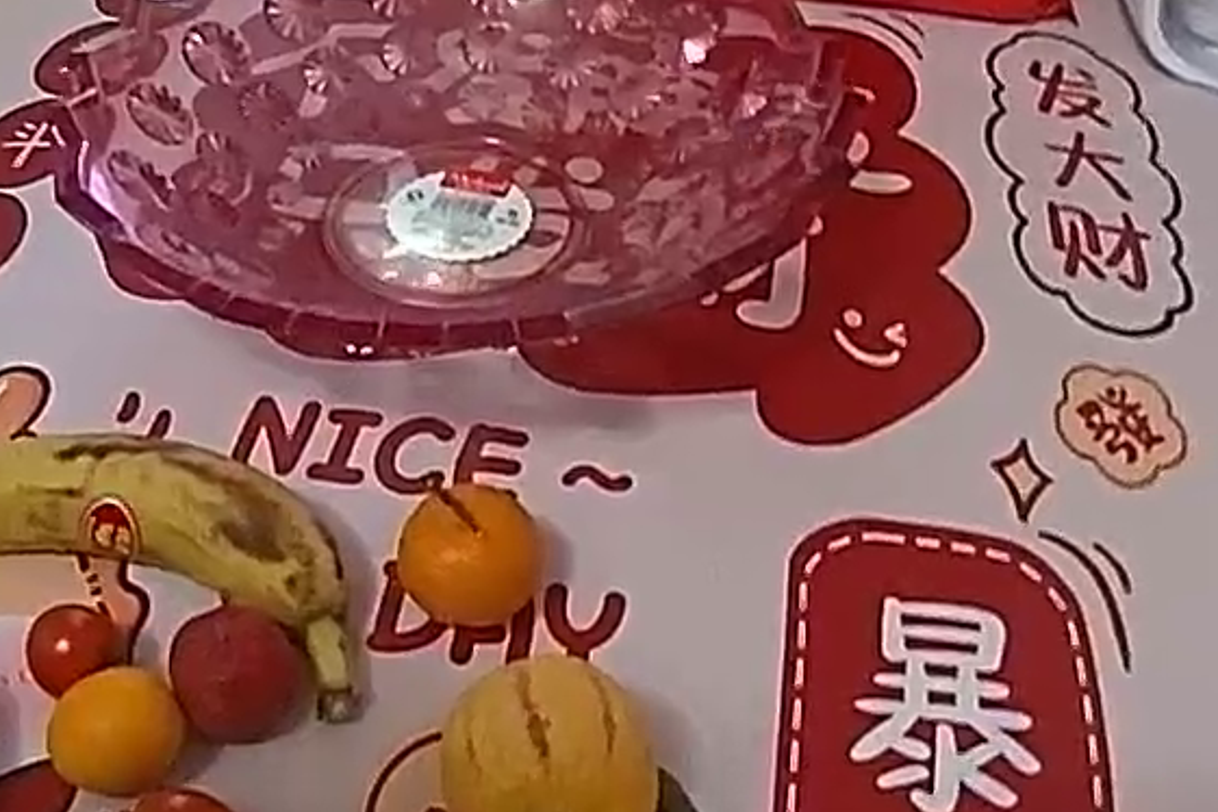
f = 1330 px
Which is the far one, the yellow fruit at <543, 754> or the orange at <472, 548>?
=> orange
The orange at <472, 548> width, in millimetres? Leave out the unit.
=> 38
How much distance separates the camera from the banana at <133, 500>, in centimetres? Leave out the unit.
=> 34.5
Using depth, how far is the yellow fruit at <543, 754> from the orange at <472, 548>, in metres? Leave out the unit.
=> 0.075
